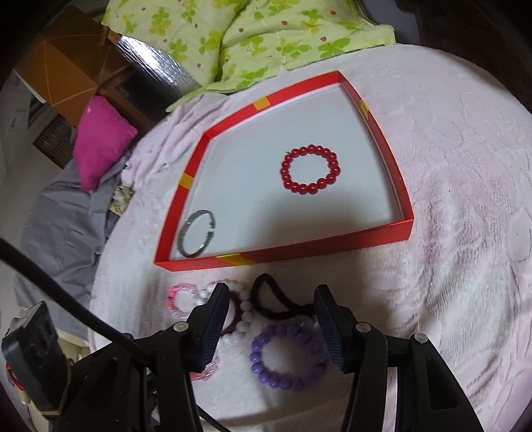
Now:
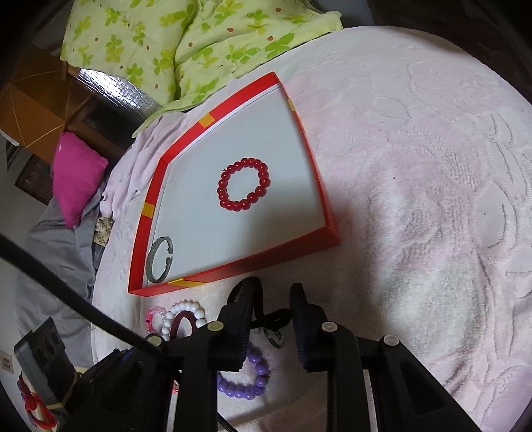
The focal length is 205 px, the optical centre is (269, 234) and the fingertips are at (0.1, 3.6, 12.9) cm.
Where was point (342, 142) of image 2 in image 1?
[406, 150]
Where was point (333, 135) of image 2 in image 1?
[398, 142]
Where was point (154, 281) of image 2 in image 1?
[187, 255]
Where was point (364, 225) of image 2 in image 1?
[427, 226]
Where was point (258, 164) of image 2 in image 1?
[328, 153]
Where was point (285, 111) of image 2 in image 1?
[350, 109]
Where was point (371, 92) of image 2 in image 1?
[430, 111]
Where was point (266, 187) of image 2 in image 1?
[336, 175]
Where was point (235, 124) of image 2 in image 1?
[293, 112]
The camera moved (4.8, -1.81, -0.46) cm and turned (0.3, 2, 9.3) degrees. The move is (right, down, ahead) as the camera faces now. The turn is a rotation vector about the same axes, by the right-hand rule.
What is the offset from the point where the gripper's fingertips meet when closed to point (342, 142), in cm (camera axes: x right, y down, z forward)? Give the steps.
Match in image 1: (406, 150)
Lens distortion: too large to triangulate
Depth by eye ≈ 16.4 cm
Right of the camera ≈ 6.6 cm
Down from the camera ≈ -8.4 cm
Offset = (right, down, depth) - fingertips = (6.6, -8.4, 16.4) - (0.1, 3.6, 12.9) = (6.5, -12.0, 3.5) cm
Is that point where the fingertips would close? no
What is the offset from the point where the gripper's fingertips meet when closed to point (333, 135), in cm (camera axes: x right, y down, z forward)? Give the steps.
Match in image 1: (398, 142)
Lens distortion: too large to triangulate
Depth by eye ≈ 17.2 cm
Right of the camera ≈ 6.1 cm
Down from the camera ≈ -9.4 cm
Offset = (right, down, depth) - fingertips = (6.1, -9.4, 17.2) - (0.1, 3.6, 12.9) = (6.0, -13.0, 4.3) cm
Is that point where the fingertips would close? no
